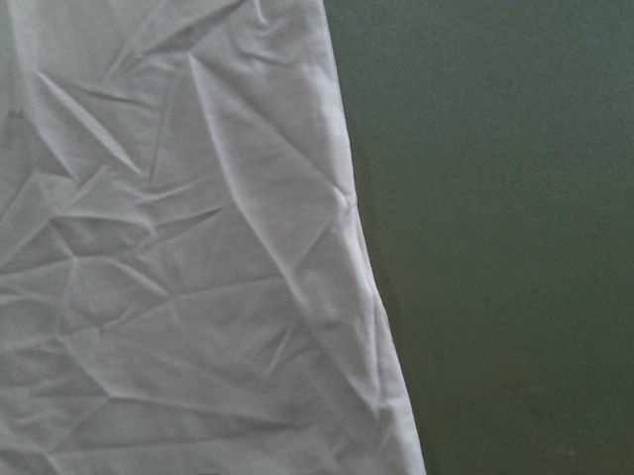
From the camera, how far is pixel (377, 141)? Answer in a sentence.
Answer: Pixel (377, 141) has a depth from the camera of 16.1 centimeters.
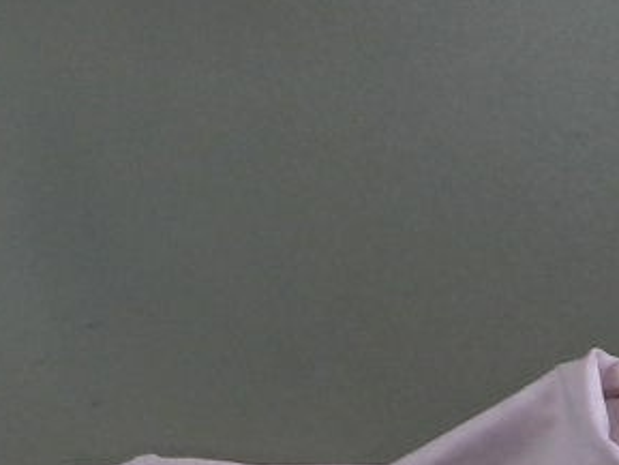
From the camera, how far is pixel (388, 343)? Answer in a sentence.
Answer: Pixel (388, 343) has a depth from the camera of 26.6 centimeters.
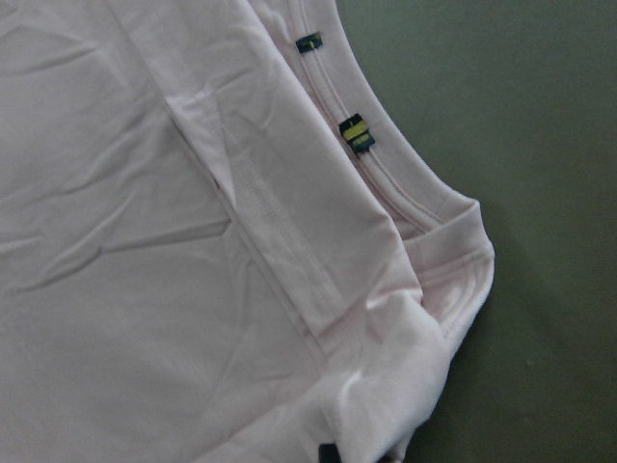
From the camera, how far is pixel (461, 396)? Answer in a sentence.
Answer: Pixel (461, 396) has a depth from the camera of 20.9 centimeters.
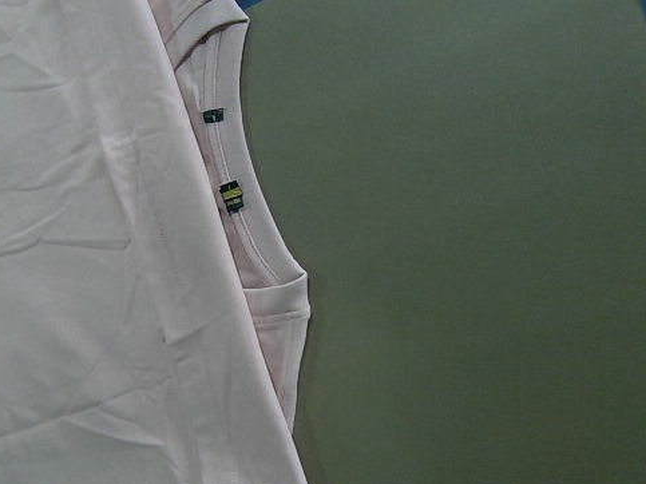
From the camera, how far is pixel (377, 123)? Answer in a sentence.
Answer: Pixel (377, 123) has a depth from the camera of 34.1 centimeters.
